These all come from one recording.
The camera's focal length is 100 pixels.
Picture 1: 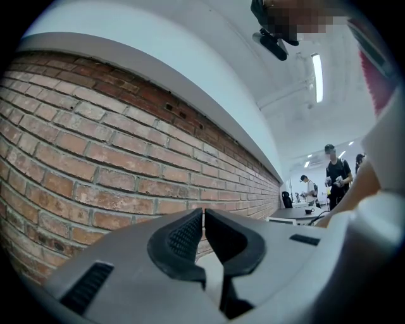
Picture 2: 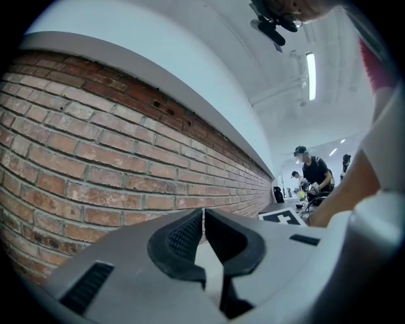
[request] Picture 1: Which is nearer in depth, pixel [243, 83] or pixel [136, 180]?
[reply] pixel [136, 180]
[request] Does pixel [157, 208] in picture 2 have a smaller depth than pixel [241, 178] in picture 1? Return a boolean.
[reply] true
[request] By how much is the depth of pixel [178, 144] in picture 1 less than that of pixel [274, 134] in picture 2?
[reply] 245.2 cm
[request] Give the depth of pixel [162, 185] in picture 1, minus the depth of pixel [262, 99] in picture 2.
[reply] -135.4 cm
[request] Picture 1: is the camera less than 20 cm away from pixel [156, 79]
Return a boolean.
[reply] false
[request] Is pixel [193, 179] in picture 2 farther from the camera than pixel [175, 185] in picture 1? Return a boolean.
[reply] true
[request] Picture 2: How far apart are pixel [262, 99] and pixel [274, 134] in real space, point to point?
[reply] 173.7 cm
